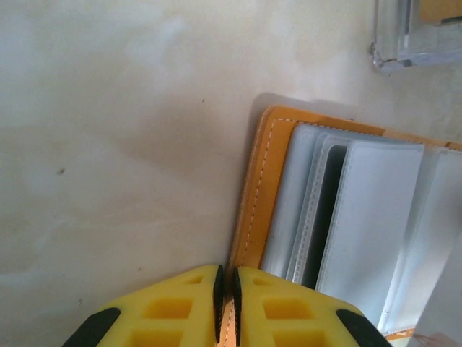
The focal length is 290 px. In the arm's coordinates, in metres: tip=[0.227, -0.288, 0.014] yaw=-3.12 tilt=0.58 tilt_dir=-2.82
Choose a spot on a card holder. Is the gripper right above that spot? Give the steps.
Card holder: pixel (263, 181)
Going straight down, the gripper lands at: (228, 279)
Offset right in the image ≈ 0.009 m
Offset up in the image ≈ 0.034 m
Image right, in the arm's axes = (cos(yaw), sin(yaw)) = (cos(-3.12), sin(-3.12)) = (-1.000, -0.022)
Image up, in the arm's axes = (-sin(yaw), cos(yaw)) = (0.022, -1.000)
Move = offset right * image right + offset up * image up = 0.009 * (-1.000, -0.022) + 0.034 * (0.022, -1.000) = (-0.008, -0.034) m
Goal = tip + move = (0.227, -0.288) + (-0.008, -0.034) = (0.219, -0.322) m
Distance to move = sqrt((-0.008)^2 + (-0.034)^2) = 0.035 m
Lined up (within 0.02 m)? 0.035 >= 0.02, so no
